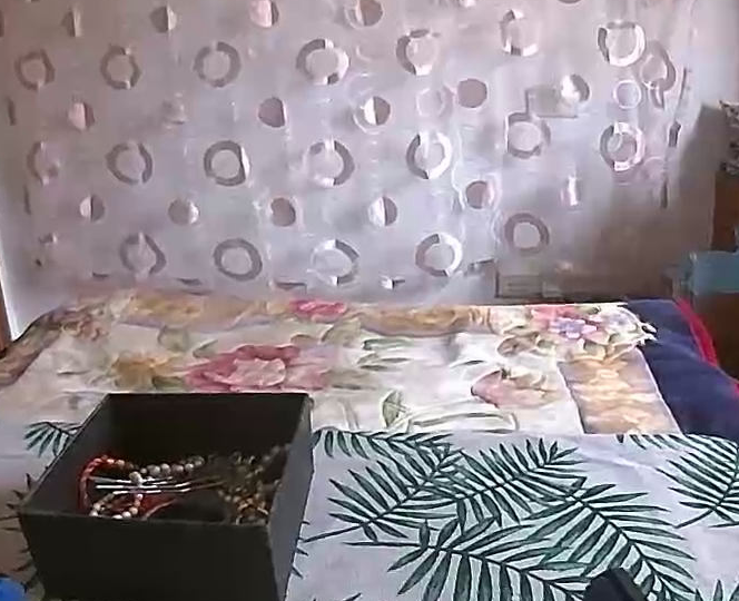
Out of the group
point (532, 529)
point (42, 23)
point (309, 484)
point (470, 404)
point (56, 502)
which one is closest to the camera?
point (56, 502)

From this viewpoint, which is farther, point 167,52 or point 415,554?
point 167,52

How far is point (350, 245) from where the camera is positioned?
221.6 centimetres

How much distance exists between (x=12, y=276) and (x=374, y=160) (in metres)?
1.366

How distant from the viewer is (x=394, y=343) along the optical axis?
1.356 metres

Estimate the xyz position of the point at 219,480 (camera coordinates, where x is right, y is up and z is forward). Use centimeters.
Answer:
(-8.3, -10.0, 36.8)

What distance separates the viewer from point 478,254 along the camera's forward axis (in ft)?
7.243

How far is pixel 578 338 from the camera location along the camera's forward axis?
134.6 cm

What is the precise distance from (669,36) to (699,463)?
6.401 ft

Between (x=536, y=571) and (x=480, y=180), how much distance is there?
6.241 ft

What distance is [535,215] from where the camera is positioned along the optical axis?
214.4cm

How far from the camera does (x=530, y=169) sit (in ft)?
6.902

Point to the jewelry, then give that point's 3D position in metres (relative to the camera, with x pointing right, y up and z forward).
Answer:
[185, 482], at (-0.103, -0.101, 0.366)

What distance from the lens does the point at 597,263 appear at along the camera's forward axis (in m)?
2.163

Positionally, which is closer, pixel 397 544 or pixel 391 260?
pixel 397 544

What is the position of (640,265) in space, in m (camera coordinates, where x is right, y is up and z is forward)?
(0.897, 0.133, 2.151)

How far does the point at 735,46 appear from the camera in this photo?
193.3cm

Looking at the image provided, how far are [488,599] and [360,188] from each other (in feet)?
6.312
